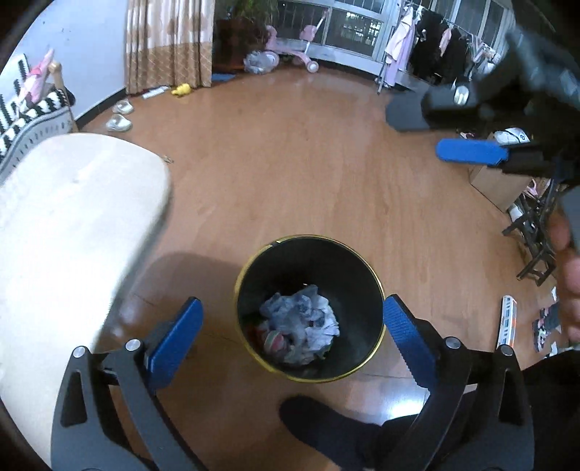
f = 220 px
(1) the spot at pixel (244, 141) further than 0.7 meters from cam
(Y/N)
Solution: Y
